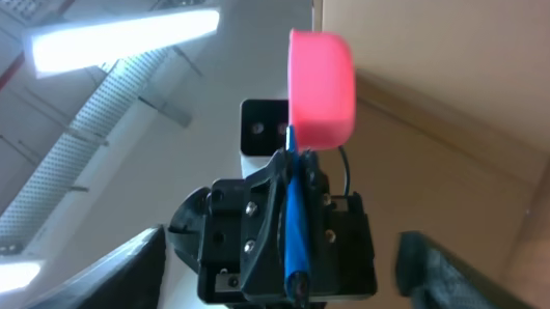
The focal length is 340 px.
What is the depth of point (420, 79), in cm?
99.1
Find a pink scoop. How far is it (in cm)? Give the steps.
Position in the image: (322, 75)
Endpoints: (321, 32), (321, 149)
Size in the image = 149 - 32 = 117 px
Actual size ≈ 6.5 cm
Distance from the camera = focal length * actual size / size in the image = 340 * 6.5 / 117 = 18.9 cm
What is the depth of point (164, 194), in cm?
224.0
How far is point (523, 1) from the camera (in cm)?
61.3
